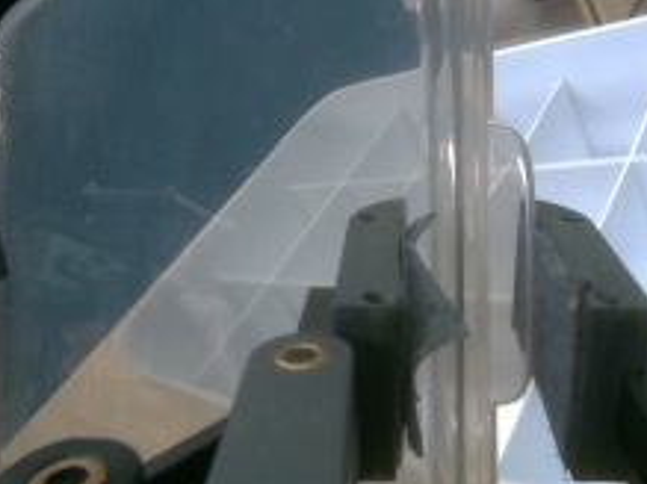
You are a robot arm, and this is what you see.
**Question:** Depth to the spot at pixel 376,426, please. Answer in inches. Tell me briefly.
**Answer:** 3.0 in from the camera.

**Question:** I need to know if the spot at pixel 645,479 is closer than 1 in to the camera. Return a boolean.
**Answer:** false

**Question:** Find the depth of the spot at pixel 125,140. Answer in inches. Answer in a sentence.
**Answer:** I'd say 10.1 in.

